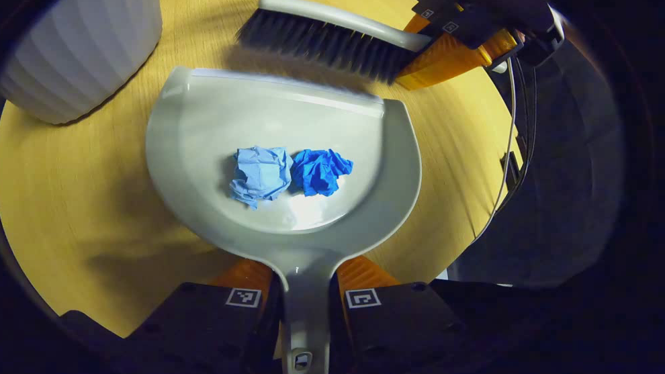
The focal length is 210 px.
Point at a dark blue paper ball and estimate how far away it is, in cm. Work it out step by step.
Location: (318, 171)
Endpoints: (291, 172), (350, 172)
Span in pixels = 350 - 291 = 59 px
Real span ≈ 4.2 cm
Distance from the camera = focal length * real span / span in pixels = 210 * 4.2 / 59 = 14.9 cm
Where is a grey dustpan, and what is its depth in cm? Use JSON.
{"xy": [209, 143], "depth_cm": 14.2}
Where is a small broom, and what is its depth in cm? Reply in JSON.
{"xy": [330, 32], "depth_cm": 12.6}
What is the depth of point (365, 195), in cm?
16.3
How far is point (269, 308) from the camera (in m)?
0.069
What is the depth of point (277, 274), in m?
0.096
